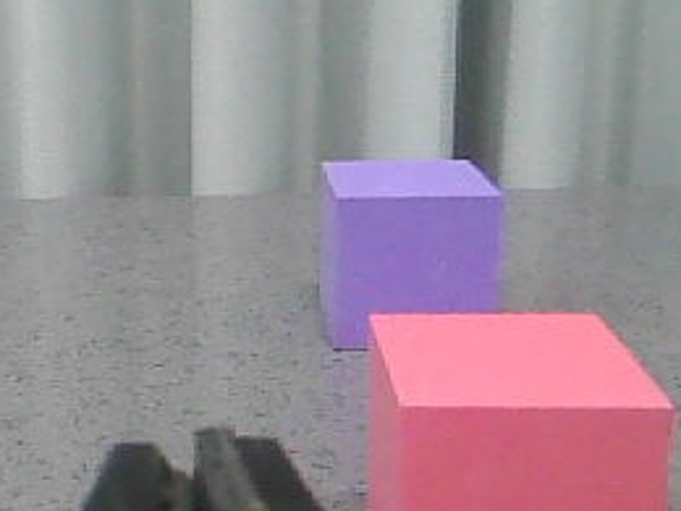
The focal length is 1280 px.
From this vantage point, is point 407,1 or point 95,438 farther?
point 407,1

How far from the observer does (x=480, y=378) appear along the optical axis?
0.304 metres

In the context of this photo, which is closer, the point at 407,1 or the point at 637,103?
the point at 407,1

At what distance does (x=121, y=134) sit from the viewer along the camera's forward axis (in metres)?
0.734

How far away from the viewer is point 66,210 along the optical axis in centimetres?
68.5

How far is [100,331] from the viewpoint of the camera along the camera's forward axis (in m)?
0.502

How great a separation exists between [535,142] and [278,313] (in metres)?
0.268

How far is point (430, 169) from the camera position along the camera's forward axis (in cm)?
52.0

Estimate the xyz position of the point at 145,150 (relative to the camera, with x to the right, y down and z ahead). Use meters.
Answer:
(-0.114, -0.061, 0.742)

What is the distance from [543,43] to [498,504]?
0.466 m

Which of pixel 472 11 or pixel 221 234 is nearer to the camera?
pixel 221 234

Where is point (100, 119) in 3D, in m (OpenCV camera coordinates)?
(-0.136, -0.078, 0.719)

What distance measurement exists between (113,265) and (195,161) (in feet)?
0.499

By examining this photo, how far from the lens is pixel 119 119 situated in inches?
28.72

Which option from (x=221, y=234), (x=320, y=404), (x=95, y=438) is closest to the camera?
(x=95, y=438)

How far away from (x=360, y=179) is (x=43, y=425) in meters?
0.159

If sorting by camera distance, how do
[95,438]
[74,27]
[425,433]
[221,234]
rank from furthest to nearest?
[74,27] → [221,234] → [95,438] → [425,433]

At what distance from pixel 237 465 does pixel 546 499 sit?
19.6cm

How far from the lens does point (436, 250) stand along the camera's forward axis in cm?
48.2

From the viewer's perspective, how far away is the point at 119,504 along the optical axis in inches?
4.09

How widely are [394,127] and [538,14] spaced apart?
0.098 metres

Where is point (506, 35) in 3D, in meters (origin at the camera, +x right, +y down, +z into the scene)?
(0.092, -0.123, 0.731)

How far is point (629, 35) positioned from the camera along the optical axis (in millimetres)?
761
